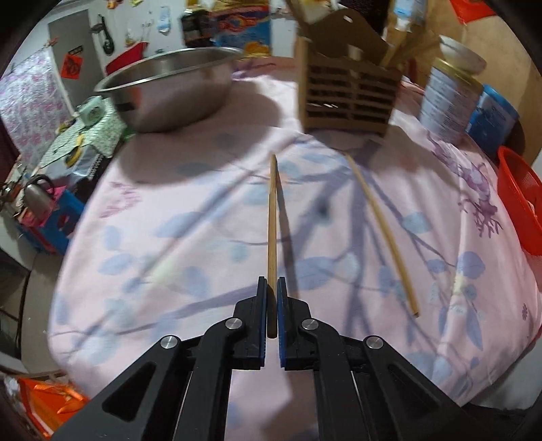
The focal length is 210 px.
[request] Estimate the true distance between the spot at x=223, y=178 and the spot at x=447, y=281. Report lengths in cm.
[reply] 26.8 centimetres
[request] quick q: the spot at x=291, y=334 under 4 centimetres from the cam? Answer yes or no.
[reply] no
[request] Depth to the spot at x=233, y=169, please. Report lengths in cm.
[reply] 23.4 centimetres
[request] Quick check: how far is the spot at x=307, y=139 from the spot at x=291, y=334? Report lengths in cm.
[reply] 25.3 centimetres
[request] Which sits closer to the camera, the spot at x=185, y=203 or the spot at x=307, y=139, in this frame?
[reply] the spot at x=185, y=203
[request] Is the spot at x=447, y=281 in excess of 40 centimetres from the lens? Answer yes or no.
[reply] no
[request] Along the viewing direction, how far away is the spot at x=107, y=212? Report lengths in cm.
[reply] 20.4 centimetres
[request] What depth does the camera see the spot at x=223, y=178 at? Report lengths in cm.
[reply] 22.5 centimetres
